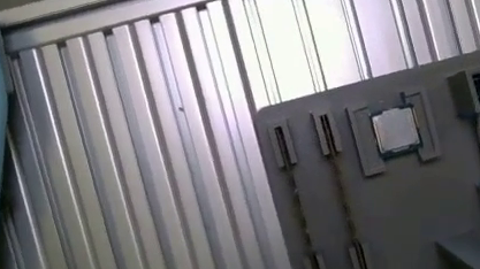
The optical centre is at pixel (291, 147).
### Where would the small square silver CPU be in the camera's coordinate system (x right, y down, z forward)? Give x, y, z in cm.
(8.2, -1.7, 35.9)

